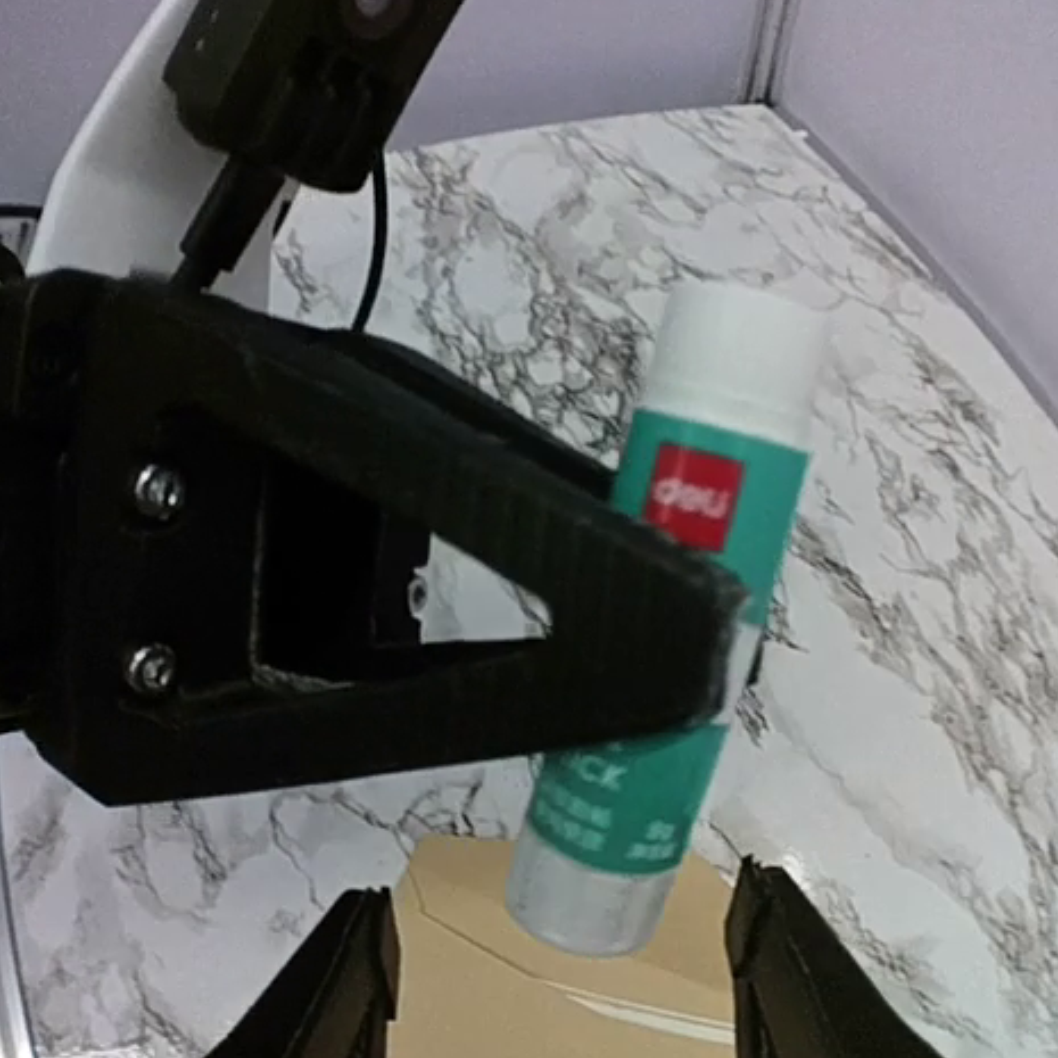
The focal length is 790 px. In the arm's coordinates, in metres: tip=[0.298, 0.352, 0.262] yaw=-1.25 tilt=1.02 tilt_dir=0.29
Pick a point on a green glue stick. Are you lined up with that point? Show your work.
Green glue stick: pixel (715, 463)
Where the gripper would land if it went straight down: (545, 926)
Offset right in the image ≈ 0.014 m
Offset up in the image ≈ 0.038 m
Image right, in the arm's axes = (cos(yaw), sin(yaw)) = (cos(-1.25), sin(-1.25)) = (0.315, -0.949)
Image up, in the arm's axes = (-sin(yaw), cos(yaw)) = (0.949, 0.315)
Move = offset right · image right + offset up · image up = 0.014 · (0.315, -0.949) + 0.038 · (0.949, 0.315) = (0.040, -0.001) m
New position = tip + move = (0.298, 0.352) + (0.040, -0.001) = (0.338, 0.351) m
Distance to move = √(0.040² + (-0.001)²) = 0.040 m
Lined up (within 0.02 m)? 0.040 ≥ 0.02, so no
